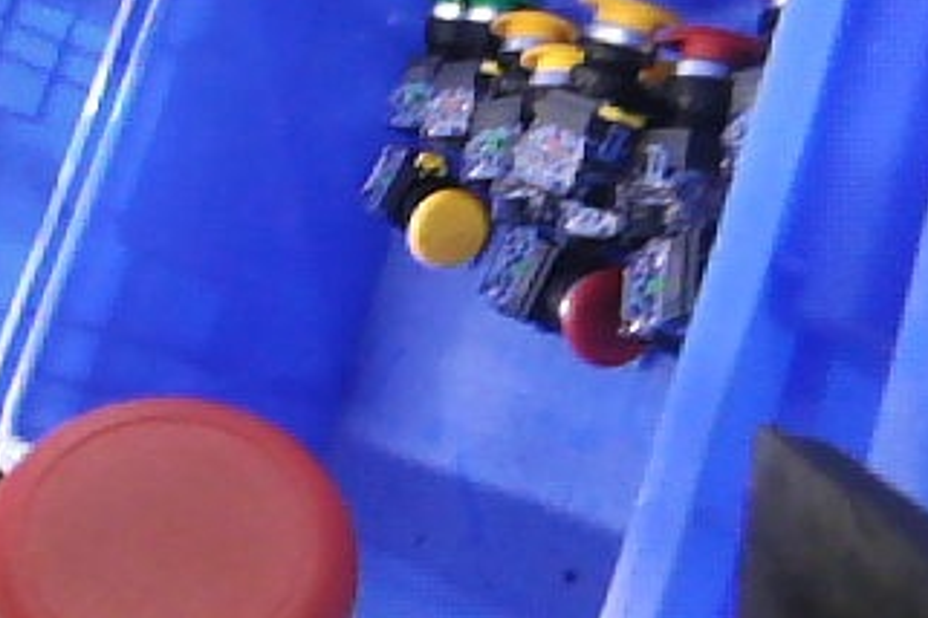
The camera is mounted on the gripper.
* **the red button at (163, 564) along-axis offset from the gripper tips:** 2.1 centimetres
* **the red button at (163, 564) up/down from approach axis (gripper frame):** 1.6 centimetres down
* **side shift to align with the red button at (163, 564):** 1.5 centimetres to the left
